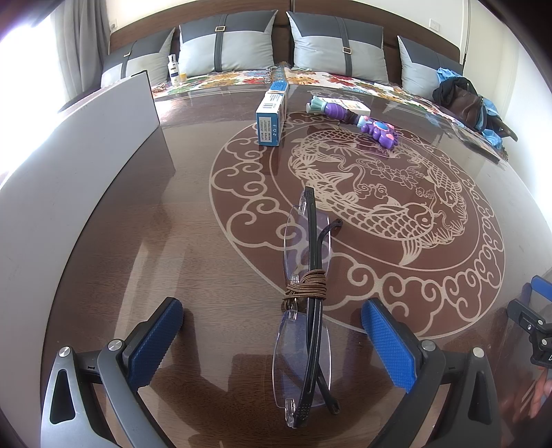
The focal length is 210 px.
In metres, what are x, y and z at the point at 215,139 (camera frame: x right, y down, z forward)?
(-0.065, -0.119, 0.227)

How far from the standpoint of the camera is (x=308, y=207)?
121 millimetres

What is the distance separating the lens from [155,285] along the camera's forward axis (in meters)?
0.122

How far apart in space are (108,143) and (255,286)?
0.225 m

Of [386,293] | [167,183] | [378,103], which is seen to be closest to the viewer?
[386,293]

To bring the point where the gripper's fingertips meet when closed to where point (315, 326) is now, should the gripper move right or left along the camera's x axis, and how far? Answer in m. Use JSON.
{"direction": "right", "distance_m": 0.020}

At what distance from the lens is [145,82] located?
7.91 inches

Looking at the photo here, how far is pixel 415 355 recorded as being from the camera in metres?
0.057

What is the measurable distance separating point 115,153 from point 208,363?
0.791ft

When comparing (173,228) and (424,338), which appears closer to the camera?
(424,338)

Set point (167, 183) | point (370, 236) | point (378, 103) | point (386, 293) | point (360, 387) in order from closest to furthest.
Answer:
point (360, 387) → point (386, 293) → point (370, 236) → point (167, 183) → point (378, 103)

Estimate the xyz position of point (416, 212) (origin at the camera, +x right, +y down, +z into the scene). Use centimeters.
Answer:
(13.3, -2.5, 15.9)

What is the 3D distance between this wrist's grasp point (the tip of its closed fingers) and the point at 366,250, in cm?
7.2

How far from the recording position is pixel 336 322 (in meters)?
0.110

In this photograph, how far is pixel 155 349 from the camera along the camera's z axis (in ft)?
0.246

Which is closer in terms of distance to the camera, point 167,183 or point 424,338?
point 424,338

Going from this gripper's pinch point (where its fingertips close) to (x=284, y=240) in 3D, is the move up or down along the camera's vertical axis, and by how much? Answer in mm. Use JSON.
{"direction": "up", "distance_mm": 34}

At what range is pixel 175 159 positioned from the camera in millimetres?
206

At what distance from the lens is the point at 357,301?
116 mm

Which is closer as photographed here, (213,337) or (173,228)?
(213,337)

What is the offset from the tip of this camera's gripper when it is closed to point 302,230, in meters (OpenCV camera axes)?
(0.022, -0.041, 0.016)

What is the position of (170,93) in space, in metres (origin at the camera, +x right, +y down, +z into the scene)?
(-0.415, -0.611, 0.661)

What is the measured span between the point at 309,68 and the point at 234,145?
1029mm

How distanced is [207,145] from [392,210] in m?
0.203

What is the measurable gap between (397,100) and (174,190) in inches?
37.17

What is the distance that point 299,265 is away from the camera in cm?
13.1

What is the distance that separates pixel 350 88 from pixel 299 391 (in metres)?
0.939
